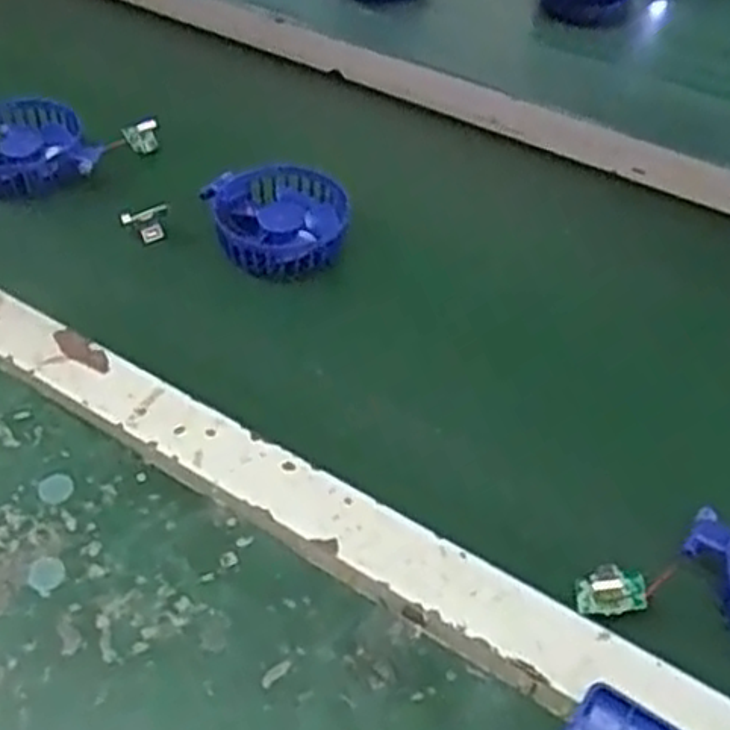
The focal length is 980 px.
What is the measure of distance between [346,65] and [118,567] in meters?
0.475

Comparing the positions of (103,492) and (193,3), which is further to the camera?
(193,3)

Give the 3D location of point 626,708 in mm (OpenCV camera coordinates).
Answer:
(110, 144, 435)

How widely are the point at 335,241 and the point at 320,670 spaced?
0.922ft

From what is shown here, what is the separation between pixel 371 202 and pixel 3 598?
1.206 feet

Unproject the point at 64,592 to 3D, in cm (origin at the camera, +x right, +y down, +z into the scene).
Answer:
(-14.6, 11.0, 48.0)

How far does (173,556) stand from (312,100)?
44.1 centimetres

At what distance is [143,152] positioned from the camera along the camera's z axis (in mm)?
732

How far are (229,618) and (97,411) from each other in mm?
147

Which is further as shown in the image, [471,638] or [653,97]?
[653,97]

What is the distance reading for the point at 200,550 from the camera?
1.621 feet

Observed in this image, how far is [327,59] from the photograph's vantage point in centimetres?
80.9

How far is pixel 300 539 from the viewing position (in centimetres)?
49.7

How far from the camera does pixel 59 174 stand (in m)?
0.695

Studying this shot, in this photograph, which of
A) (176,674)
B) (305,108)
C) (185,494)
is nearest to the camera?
(176,674)

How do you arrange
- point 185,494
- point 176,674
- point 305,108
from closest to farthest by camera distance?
point 176,674 < point 185,494 < point 305,108

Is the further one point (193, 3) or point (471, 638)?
point (193, 3)

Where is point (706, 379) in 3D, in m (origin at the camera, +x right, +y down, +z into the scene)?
(0.220, 0.008, 0.651)

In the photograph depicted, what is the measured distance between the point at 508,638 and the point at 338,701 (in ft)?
0.270

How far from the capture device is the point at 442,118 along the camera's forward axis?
77.3 cm

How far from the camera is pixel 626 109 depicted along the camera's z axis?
0.948 m

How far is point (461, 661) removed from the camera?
46.1cm

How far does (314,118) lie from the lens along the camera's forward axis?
774mm
